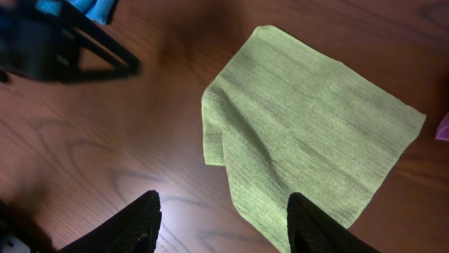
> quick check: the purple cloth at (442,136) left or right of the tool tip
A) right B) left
A
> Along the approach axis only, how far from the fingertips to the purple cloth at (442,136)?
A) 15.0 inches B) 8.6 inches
B
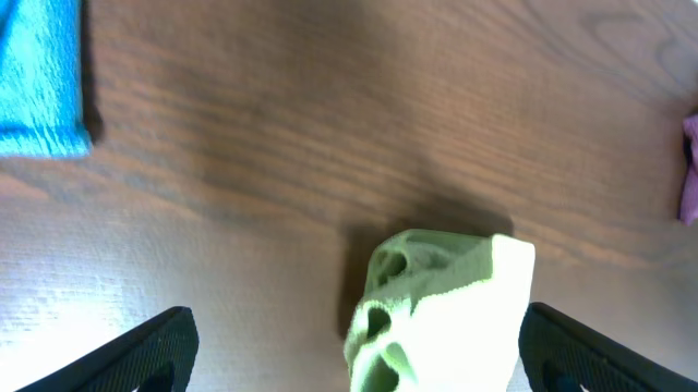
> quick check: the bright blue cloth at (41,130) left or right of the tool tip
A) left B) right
A
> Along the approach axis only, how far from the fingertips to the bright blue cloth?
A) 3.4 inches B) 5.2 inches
A
